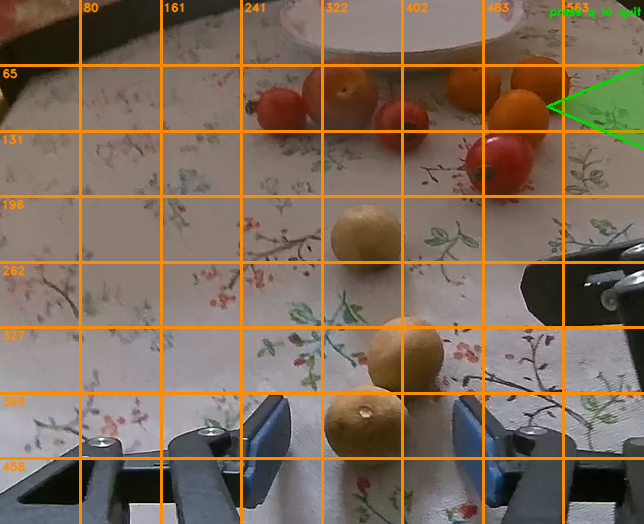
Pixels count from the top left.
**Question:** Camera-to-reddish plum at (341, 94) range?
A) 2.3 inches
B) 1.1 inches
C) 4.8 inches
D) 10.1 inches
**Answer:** D

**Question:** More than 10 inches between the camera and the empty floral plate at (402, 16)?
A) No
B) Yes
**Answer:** B

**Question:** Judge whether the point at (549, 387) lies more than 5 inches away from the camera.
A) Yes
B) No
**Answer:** A

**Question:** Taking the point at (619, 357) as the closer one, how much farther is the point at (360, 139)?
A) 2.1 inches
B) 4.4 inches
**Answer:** B

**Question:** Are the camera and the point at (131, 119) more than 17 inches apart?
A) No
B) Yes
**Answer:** A

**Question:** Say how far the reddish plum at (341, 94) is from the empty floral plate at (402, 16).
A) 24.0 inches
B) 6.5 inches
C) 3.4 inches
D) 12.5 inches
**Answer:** B

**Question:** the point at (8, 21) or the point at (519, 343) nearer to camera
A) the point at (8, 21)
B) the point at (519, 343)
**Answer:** B

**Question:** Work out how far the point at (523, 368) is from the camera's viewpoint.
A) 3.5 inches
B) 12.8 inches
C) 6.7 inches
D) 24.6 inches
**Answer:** C

